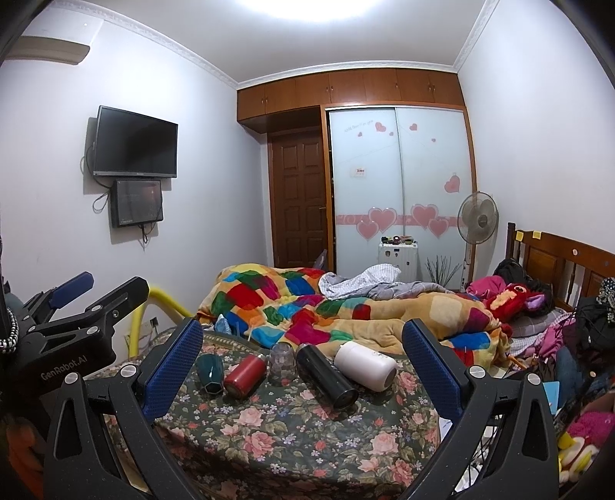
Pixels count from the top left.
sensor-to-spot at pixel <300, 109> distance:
2.25 meters
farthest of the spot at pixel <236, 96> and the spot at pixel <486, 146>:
The spot at pixel <236, 96>
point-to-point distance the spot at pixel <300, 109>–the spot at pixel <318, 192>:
1.10 meters
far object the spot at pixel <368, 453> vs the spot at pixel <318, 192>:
The spot at pixel <318, 192>
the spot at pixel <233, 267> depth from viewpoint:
1.39 meters
